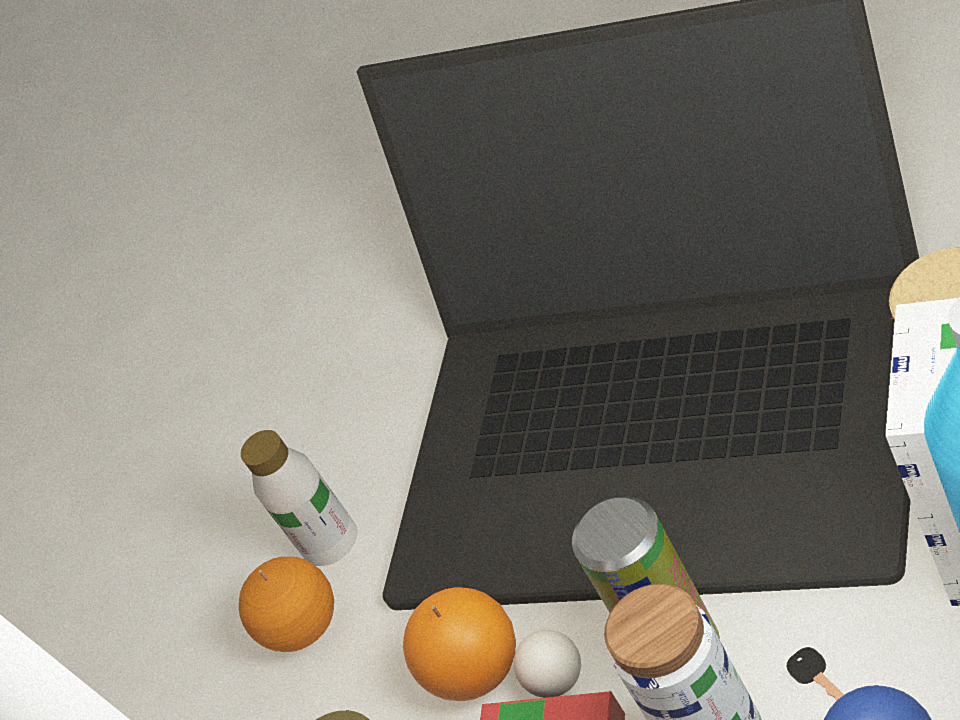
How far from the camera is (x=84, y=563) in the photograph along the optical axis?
1.540 m

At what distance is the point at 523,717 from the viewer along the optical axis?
1.260 meters

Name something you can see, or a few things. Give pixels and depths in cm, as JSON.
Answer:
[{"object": "ball", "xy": [547, 663], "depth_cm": 126.8}, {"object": "bottle", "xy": [298, 499], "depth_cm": 139.4}]

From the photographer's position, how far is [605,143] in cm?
140.4

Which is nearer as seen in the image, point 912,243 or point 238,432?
point 912,243

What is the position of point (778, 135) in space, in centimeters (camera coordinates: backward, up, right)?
(-136.1, 15.0, 19.9)

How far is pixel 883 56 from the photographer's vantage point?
1.566m

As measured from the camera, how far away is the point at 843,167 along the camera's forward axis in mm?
1359

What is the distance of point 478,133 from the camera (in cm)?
143.0

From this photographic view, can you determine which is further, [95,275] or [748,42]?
[95,275]

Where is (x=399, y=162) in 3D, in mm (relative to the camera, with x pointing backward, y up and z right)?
(-1463, 142, -58)

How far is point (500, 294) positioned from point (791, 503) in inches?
11.74

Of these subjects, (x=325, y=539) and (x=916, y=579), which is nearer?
(x=916, y=579)

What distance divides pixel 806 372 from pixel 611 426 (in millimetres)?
139

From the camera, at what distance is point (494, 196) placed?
1453mm

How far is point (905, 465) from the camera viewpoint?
1.129m

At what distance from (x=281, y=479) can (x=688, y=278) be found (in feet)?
1.049

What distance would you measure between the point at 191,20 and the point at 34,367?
1.415 ft
